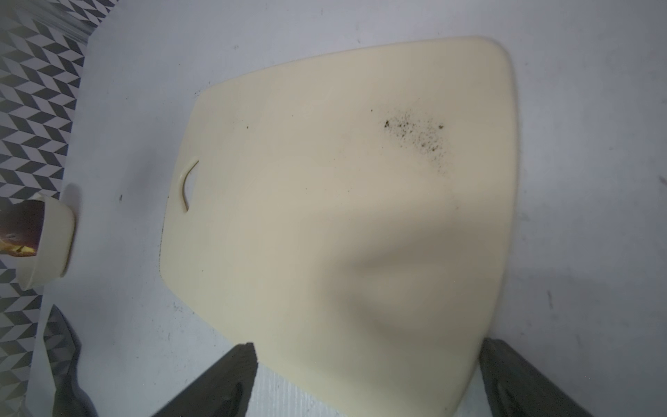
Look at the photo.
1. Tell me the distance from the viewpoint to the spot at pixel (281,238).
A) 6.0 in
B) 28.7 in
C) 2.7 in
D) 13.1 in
A
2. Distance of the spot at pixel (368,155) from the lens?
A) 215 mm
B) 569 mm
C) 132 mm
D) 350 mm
C
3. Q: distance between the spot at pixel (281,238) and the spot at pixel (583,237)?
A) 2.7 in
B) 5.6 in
B
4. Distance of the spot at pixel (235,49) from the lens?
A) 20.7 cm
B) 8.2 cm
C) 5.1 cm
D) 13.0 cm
A
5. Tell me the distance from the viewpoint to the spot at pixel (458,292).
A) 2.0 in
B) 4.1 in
B
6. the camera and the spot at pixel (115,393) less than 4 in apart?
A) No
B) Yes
A
